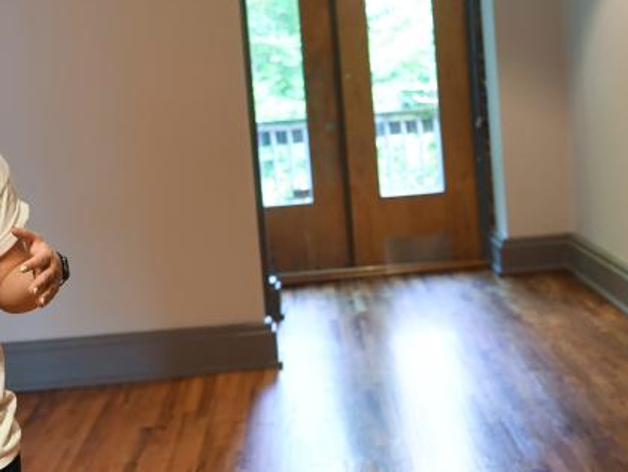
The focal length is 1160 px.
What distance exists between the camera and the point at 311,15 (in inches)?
291

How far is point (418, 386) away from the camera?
491 cm

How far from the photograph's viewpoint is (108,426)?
15.2 ft

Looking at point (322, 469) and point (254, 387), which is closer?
point (322, 469)

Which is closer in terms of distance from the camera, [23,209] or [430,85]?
[23,209]

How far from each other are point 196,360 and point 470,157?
2958 mm

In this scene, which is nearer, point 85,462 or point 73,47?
point 85,462

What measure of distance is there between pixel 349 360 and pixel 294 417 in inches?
35.2

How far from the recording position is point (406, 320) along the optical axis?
6.18m

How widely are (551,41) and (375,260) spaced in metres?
1.79

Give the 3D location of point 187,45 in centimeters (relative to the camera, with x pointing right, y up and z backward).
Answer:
(-57, 85, -514)

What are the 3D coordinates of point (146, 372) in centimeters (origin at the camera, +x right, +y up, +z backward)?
(-77, -63, -532)

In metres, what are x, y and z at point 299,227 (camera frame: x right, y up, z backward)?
(-0.10, 0.05, -7.62)

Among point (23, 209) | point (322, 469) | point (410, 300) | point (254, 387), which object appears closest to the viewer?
point (23, 209)

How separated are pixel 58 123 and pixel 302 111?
8.52ft

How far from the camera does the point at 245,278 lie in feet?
17.4

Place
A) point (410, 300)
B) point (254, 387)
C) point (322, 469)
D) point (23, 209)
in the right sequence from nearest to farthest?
1. point (23, 209)
2. point (322, 469)
3. point (254, 387)
4. point (410, 300)

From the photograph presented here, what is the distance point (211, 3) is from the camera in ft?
16.8

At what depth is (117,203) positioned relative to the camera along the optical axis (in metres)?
5.23

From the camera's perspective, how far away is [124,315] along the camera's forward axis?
531 centimetres

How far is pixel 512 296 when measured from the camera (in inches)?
259

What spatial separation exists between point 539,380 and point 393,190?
2922 millimetres

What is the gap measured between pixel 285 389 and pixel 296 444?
78cm
